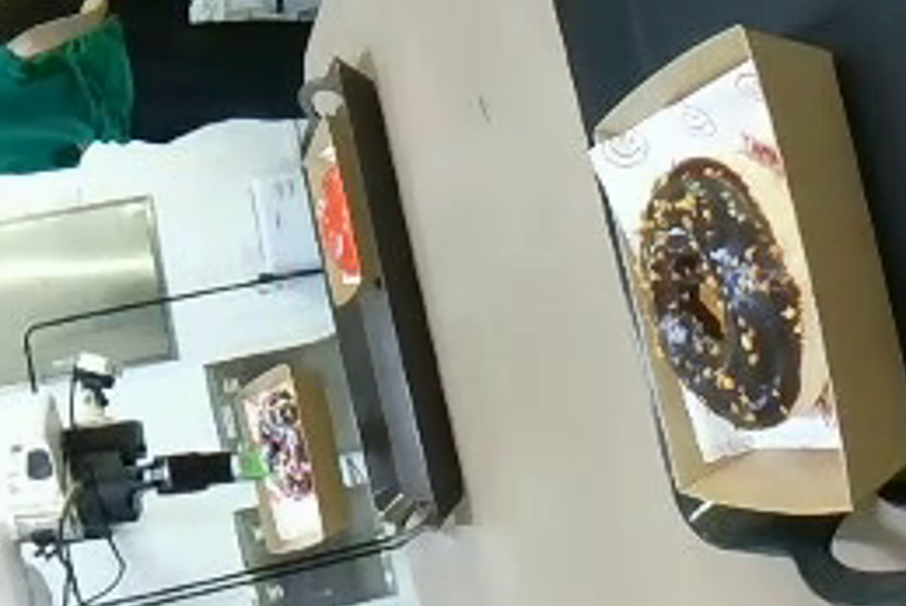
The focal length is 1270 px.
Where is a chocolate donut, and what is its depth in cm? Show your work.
Pixel: (725, 295)
Endpoints: (675, 165), (770, 425)
Apparent size = √((770 - 675)² + (425 - 165)²) = 277 px
Real size ≈ 9.2 cm
Depth = focal length · real size / apparent size = 1270 · 9.2 / 277 = 42.2 cm
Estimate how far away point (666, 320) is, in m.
0.45
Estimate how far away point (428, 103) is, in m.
0.86
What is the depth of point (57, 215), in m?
4.26
